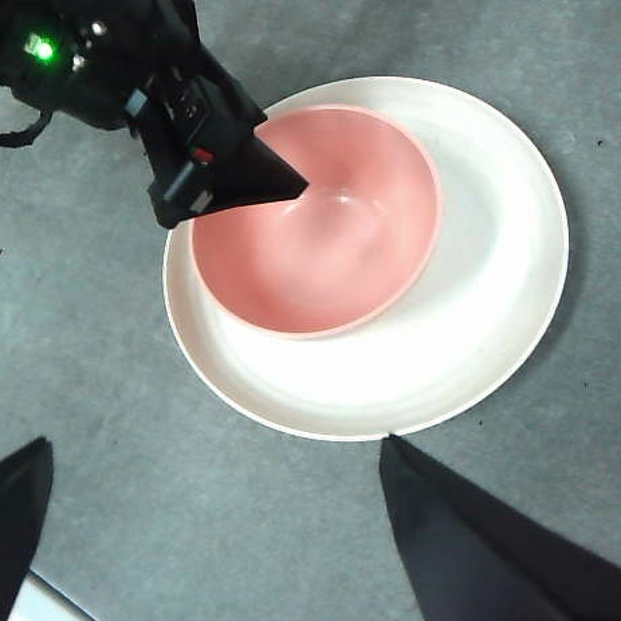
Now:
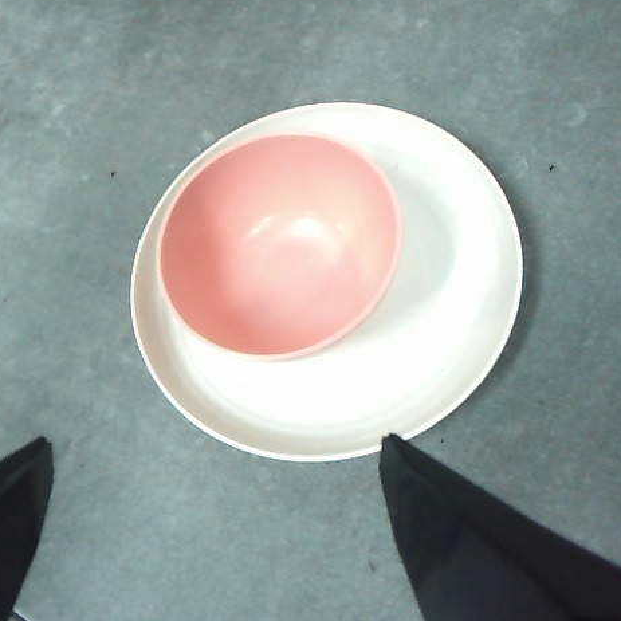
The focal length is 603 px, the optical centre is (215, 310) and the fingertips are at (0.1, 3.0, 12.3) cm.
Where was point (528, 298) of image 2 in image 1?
[574, 277]
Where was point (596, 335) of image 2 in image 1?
out of view
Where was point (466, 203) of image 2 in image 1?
[509, 180]
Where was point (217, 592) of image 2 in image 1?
[249, 569]
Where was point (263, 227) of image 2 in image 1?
[299, 204]
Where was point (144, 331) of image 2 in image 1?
[176, 310]
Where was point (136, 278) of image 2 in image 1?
[168, 256]
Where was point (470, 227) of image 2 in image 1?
[513, 204]
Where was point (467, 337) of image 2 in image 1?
[509, 316]
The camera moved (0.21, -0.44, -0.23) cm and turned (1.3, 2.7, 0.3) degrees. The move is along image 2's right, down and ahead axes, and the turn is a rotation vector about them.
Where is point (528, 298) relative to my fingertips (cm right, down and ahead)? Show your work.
Match in image 1: (574, 277)
Lens distortion: small
Without the rotation = (574, 277) rotated by (-1.3, -2.7, -0.3) degrees = (536, 290)
Parallax in x = 536 - 528 = 8 px, too small to triangulate
Depth ≈ 30.3 cm
Right of the camera = (x - centre x) × depth / focal length = (528 - 215) × 30.3 / 603 = 15.7 cm
Down from the camera = (y - centre y) × depth / focal length = (298 - 310) × 30.3 / 603 = -0.6 cm
Offset = (right, down, depth) - fingertips = (15.7, -0.6, 30.3) - (0.1, 3.0, 12.3) = (15.6, -3.6, 18.0) cm
Would closing now pinch that exact spot? no
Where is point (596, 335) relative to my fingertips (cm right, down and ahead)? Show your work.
Match in image 1: out of view, so can't triangulate
Depth ≈ 28.8 cm
Right of the camera ≈ 18.0 cm
Down from the camera ≈ 1.2 cm
Offset = (right, down, depth) - fingertips = (18.0, 1.2, 28.8) - (0.1, 3.0, 12.3) = (17.9, -1.8, 16.5) cm
Would closing now pinch that exact spot? no
